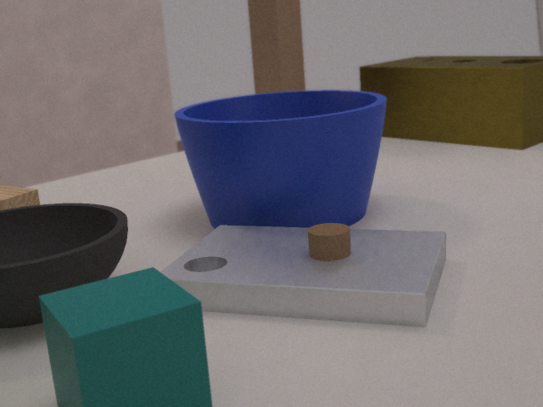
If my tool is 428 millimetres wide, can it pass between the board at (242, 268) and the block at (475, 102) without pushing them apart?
no

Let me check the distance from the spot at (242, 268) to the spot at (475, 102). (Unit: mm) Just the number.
305

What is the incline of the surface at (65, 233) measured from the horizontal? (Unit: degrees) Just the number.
63

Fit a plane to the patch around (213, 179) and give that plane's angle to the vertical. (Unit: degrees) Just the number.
13

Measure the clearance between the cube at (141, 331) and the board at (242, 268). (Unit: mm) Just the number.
45

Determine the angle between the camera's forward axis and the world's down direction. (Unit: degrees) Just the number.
75

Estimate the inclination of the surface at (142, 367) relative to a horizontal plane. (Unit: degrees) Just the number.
90

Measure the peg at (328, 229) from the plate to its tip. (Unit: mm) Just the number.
10

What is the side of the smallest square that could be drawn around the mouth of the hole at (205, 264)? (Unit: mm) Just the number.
18

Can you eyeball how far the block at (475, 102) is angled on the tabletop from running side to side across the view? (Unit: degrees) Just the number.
46

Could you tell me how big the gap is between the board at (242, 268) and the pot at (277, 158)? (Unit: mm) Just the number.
14

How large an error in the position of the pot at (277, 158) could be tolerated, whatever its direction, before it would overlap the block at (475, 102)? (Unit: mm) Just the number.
146

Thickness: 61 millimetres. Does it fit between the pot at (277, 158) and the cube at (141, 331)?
yes

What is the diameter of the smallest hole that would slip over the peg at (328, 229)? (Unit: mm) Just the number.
17

